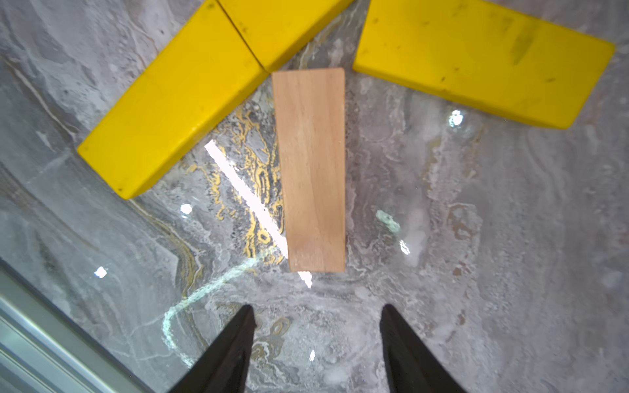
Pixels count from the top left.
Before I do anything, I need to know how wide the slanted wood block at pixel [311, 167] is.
approximately 2.9 cm
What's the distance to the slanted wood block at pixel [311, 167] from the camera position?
approximately 9.9 cm
